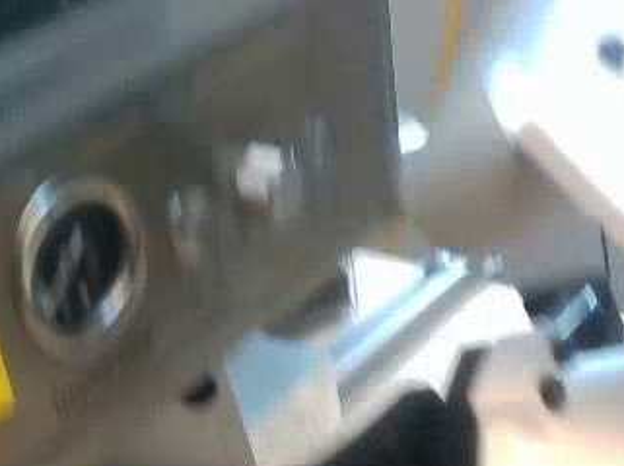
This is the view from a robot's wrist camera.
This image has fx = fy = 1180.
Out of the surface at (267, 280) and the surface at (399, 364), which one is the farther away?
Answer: The surface at (399, 364)
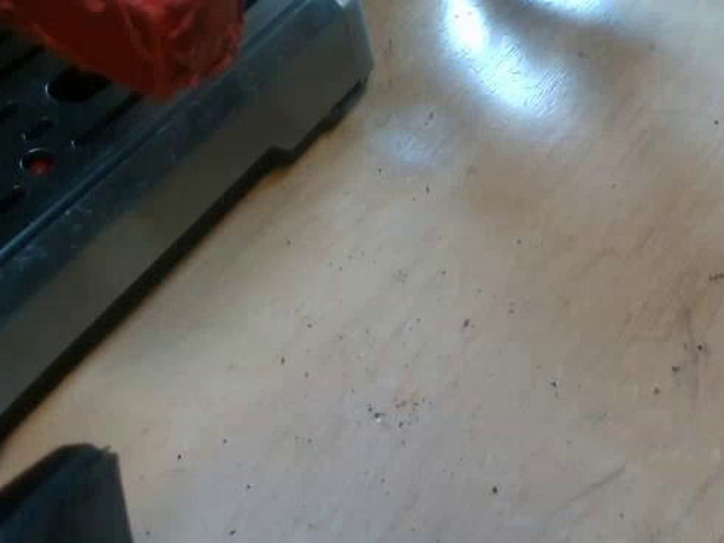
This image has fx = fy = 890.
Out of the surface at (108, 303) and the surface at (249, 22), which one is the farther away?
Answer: The surface at (249, 22)
